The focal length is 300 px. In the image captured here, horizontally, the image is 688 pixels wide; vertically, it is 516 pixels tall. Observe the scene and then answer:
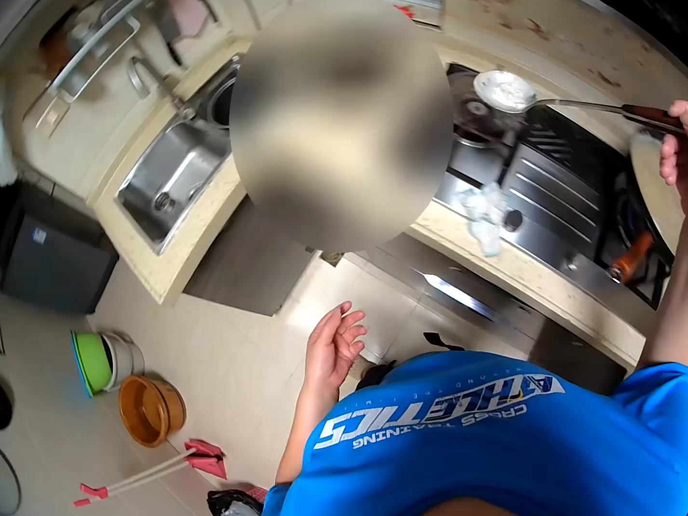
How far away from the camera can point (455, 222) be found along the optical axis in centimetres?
53.4

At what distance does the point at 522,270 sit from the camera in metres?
0.488

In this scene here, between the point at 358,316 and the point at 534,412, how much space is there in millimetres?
294

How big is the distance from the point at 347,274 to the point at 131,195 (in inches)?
40.27

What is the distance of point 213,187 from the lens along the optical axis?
661mm

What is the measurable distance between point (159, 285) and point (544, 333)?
1409 millimetres

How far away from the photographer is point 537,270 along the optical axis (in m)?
0.485

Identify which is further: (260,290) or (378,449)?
(260,290)

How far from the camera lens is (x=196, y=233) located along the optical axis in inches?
24.70

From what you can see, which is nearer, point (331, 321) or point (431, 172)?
point (331, 321)

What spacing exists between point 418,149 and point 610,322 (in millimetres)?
602

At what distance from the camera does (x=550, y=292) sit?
1.542 ft

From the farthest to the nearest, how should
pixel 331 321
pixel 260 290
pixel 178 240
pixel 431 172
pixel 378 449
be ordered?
pixel 260 290 → pixel 431 172 → pixel 178 240 → pixel 331 321 → pixel 378 449

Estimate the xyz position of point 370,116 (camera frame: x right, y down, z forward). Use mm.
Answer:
(58, -336, 646)

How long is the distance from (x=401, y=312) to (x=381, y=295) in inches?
6.12

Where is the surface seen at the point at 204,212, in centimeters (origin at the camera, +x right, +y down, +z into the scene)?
(-33.0, -10.7, 63.9)

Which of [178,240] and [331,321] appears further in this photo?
[178,240]

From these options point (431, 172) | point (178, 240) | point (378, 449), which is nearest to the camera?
point (378, 449)

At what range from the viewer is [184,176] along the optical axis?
3.090 feet

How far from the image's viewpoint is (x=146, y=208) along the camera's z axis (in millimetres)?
830

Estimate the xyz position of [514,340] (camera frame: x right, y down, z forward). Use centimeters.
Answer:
(78.0, 38.4, 116.9)

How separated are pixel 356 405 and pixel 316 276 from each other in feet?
3.720

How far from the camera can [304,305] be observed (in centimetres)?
137.0
